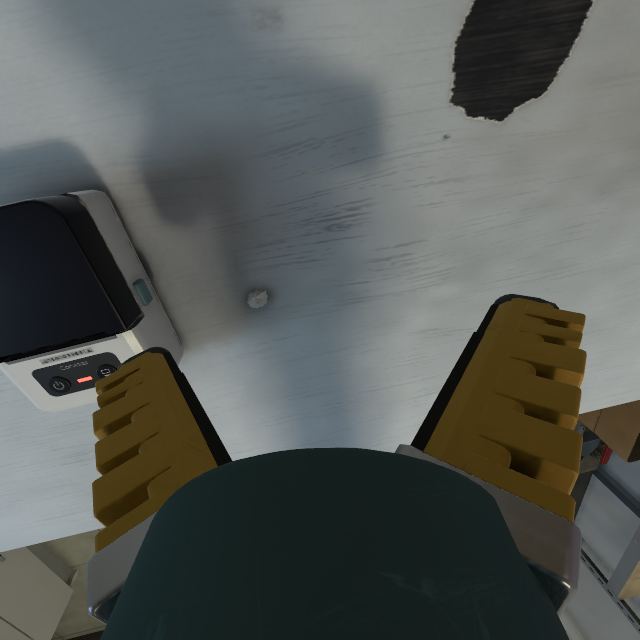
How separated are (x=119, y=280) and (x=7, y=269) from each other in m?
0.046

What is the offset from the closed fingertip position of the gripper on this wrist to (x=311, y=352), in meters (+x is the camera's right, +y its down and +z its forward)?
(-0.010, 0.014, 0.148)

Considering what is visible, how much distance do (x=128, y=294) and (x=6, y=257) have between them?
0.053 meters

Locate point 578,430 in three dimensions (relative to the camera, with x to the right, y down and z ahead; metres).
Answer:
(1.125, 0.481, 1.351)

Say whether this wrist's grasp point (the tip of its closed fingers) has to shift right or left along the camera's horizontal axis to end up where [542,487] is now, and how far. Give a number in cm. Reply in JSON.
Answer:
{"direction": "right", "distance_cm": 3.3}

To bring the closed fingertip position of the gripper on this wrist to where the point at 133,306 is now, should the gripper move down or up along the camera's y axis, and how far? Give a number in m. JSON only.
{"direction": "up", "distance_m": 0.021}

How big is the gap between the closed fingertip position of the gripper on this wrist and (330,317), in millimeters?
136

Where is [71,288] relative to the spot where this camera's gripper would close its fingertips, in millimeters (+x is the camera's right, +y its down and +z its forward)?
(-130, -30, 41)

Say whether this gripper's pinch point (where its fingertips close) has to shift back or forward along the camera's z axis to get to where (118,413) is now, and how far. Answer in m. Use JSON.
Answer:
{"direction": "back", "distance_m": 0.033}

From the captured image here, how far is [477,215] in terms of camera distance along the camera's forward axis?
0.233 metres

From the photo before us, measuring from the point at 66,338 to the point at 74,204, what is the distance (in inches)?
2.81

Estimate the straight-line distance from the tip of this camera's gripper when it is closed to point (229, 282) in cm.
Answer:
13.7

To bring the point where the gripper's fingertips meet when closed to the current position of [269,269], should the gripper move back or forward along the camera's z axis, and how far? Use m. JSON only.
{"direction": "forward", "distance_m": 0.111}

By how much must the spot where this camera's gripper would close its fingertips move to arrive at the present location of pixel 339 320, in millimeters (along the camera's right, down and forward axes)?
(13, -13, 138)

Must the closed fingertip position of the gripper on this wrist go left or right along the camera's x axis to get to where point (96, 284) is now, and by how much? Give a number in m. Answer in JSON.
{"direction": "left", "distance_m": 0.118}

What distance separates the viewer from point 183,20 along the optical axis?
0.163 metres

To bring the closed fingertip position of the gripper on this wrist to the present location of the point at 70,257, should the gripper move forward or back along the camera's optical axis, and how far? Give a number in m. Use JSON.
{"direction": "forward", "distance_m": 0.035}

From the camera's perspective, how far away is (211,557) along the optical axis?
3.6 centimetres

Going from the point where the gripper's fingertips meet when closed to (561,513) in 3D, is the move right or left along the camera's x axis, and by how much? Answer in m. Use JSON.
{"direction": "right", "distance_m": 0.033}

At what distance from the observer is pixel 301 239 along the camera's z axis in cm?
22.2
